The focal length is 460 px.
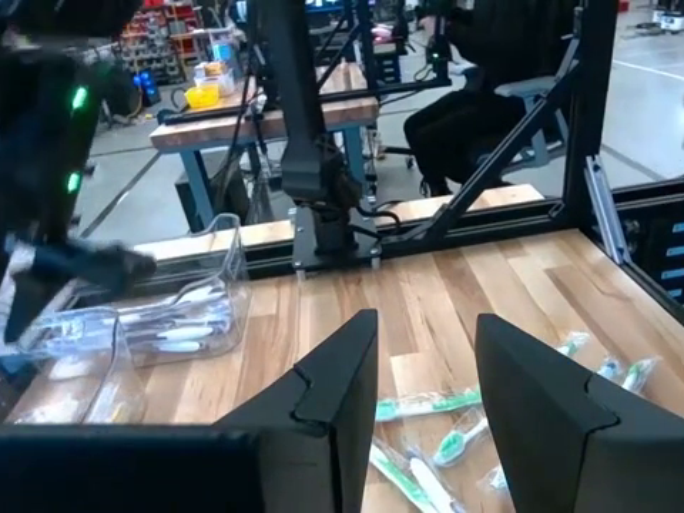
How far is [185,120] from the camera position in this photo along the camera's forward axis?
1.69 metres

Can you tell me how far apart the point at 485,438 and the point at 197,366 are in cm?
32.5

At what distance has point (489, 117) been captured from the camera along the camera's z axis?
6.378 feet

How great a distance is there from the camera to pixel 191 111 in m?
1.78

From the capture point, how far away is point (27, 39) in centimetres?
29.7

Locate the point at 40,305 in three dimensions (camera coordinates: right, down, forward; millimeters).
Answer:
(-215, 35, 351)

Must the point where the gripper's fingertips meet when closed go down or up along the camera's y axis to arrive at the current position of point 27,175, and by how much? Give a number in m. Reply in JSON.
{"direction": "up", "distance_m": 0.070}

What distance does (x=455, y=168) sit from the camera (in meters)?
2.14

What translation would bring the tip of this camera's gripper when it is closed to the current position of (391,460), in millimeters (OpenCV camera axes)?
(20, 149, 269)

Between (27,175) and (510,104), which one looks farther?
(510,104)

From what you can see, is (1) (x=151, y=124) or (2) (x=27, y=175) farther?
(1) (x=151, y=124)

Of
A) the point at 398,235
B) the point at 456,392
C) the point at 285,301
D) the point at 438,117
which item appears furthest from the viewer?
the point at 438,117

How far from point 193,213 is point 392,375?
6.126 feet

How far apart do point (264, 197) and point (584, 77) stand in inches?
92.42

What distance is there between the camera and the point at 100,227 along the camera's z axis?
3.23 m

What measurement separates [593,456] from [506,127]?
211.7 cm

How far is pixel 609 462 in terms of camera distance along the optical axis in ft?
0.17

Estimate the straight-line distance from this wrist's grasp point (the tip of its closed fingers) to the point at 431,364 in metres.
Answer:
0.39

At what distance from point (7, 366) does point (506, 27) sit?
1.93 metres

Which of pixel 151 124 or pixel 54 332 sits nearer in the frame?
pixel 54 332

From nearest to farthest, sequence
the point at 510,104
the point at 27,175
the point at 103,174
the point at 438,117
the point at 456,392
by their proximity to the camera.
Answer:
the point at 27,175 < the point at 456,392 < the point at 510,104 < the point at 438,117 < the point at 103,174

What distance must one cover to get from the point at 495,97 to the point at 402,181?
131.5 cm

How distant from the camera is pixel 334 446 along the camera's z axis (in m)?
0.06

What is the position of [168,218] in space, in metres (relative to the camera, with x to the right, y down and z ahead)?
(-1.146, -0.253, 3.211)

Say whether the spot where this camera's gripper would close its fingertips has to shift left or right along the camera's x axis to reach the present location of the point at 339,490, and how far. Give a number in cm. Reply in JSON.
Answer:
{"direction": "left", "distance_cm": 2.1}

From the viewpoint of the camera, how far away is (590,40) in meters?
0.54

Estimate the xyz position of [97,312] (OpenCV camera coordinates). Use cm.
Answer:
(-25.0, 5.8, 50.0)
